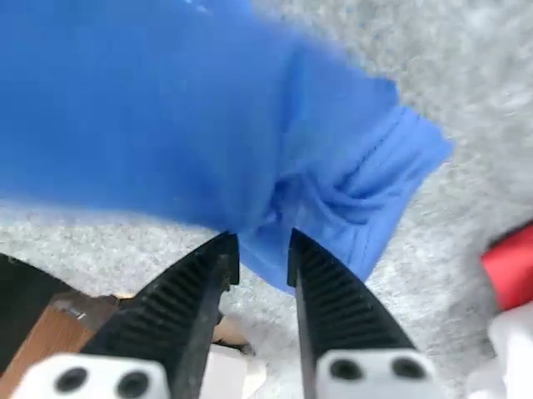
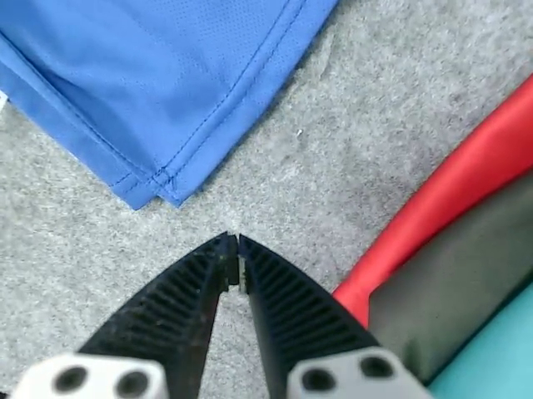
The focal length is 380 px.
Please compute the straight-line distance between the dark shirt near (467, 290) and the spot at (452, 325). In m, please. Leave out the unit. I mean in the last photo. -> 0.015
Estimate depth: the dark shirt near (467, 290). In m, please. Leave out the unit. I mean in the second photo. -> 0.146
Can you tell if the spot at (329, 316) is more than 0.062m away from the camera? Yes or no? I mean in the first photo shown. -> Yes.
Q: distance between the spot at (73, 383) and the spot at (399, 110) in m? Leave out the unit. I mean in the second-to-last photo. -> 0.122
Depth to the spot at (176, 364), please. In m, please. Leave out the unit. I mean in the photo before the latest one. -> 0.080
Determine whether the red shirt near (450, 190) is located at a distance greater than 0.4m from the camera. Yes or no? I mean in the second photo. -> No.
